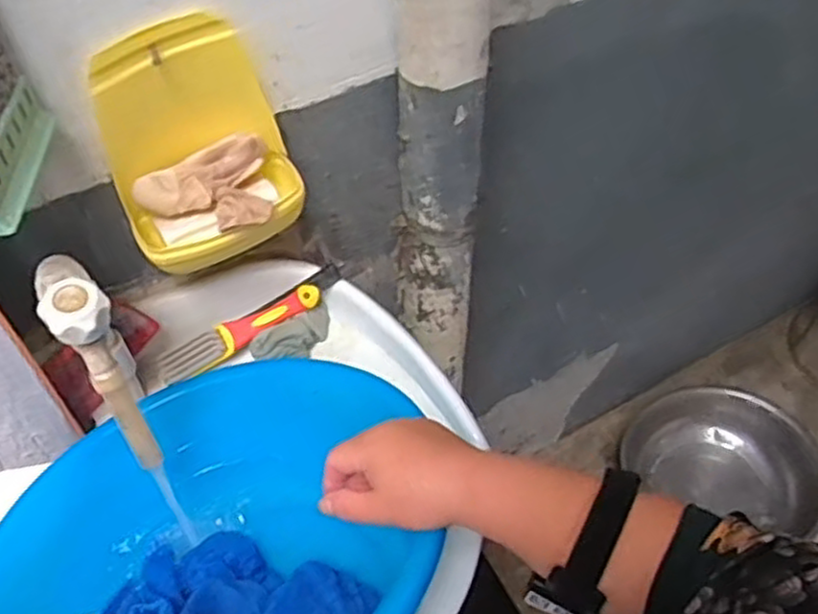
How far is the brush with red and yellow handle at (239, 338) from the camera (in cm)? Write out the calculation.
Edge pixels: (147, 379), (320, 289)
Real size ≈ 18.7 cm
Size in pixels = √((320 - 147)² + (379 - 289)²) = 195 px
Focal length ≈ 750 px
Depth = focal length × real size / size in pixels = 750 × 18.7 / 195 = 71.9 cm
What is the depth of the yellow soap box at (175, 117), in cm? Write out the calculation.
Edge pixels: (142, 28), (238, 256)
Real size ≈ 19.5 cm
Size in pixels = √((238 - 142)² + (256 - 28)²) = 247 px
Depth = focal length × real size / size in pixels = 750 × 19.5 / 247 = 59.2 cm
